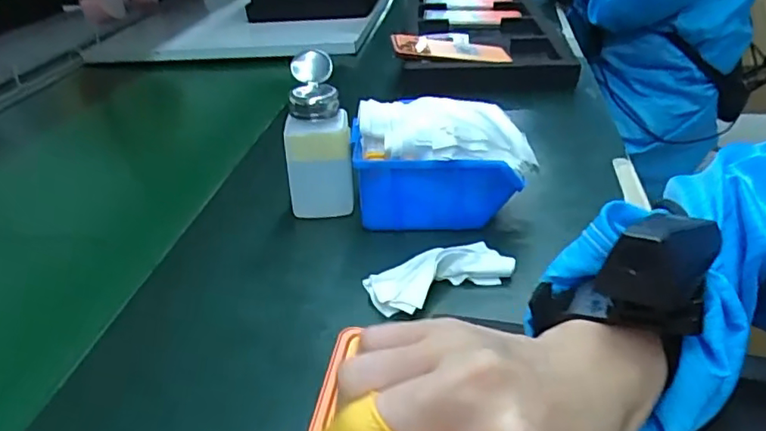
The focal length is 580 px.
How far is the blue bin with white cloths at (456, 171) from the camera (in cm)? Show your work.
Edges: (351, 162), (538, 164)
Physical size: about 15.8 cm
Apparent size = sqrt((538 - 351)^2 + (164 - 162)^2) = 187 px
Distance = focal length * physical size / apparent size = 580 * 15.8 / 187 = 49.0 cm
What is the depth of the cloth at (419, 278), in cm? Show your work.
Edges: (373, 306), (514, 258)
Physical size: about 10.6 cm
Apparent size = sqrt((514 - 373)^2 + (306 - 258)^2) = 149 px
Distance = focal length * physical size / apparent size = 580 * 10.6 / 149 = 41.3 cm
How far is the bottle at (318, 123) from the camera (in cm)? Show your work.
Edges: (311, 49), (321, 218)
Physical size: about 14.1 cm
Apparent size = sqrt((321 - 311)^2 + (218 - 49)^2) = 169 px
Distance = focal length * physical size / apparent size = 580 * 14.1 / 169 = 48.4 cm
